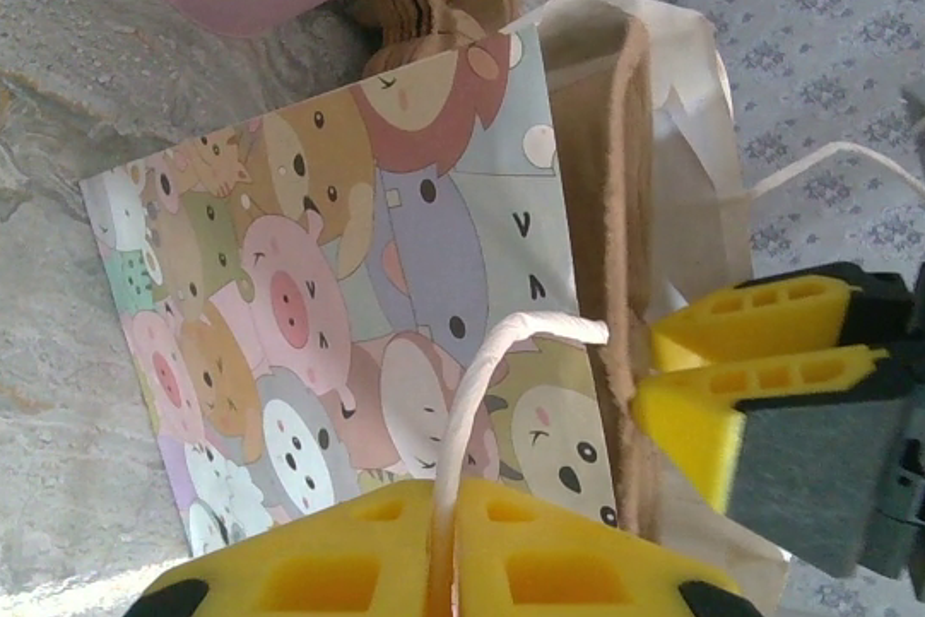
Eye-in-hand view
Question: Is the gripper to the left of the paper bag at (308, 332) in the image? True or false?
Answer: False

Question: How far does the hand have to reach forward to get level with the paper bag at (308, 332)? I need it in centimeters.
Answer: 11.8 centimeters.

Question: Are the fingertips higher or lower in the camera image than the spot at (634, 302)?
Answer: Lower.

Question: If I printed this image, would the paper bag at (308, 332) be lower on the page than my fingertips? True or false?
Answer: False.

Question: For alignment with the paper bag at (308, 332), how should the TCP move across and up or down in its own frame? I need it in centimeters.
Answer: Left: 4.3 centimeters and down: 4.3 centimeters.

